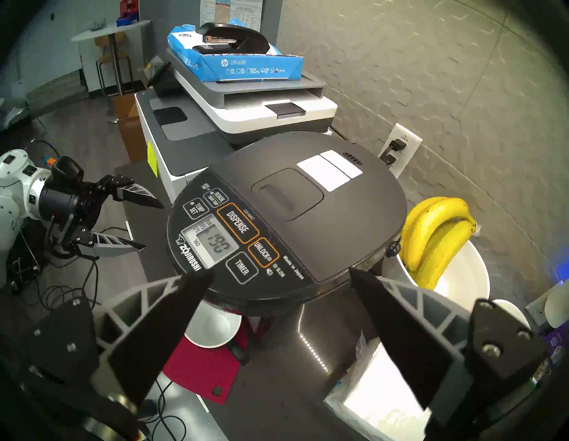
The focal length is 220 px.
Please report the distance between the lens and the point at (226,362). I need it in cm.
Roughly 37.7 cm.
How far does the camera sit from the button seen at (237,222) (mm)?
190 mm, roughly.
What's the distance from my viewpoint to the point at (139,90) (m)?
2.822 m.
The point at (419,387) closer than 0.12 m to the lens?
Yes.
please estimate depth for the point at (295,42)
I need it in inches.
24.5 in, roughly.
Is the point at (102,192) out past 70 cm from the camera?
No.
